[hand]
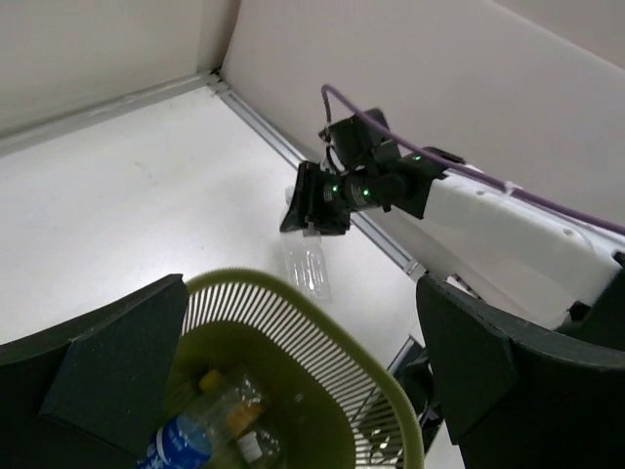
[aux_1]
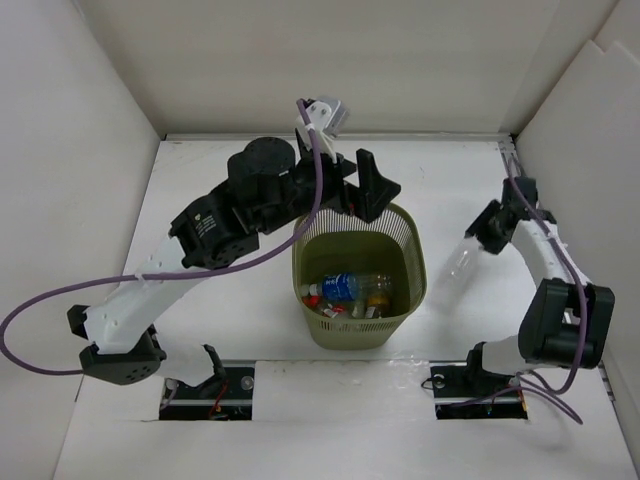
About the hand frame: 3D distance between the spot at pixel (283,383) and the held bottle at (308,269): 27.4cm
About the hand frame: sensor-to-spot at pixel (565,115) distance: 57.8cm
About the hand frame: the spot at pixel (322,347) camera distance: 37.0cm
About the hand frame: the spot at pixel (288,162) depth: 84.7cm
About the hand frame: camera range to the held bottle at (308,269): 70.5cm
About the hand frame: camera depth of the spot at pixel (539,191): 64.8cm
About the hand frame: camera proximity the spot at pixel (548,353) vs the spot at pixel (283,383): the spot at pixel (548,353)
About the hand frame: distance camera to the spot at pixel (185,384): 52.0cm
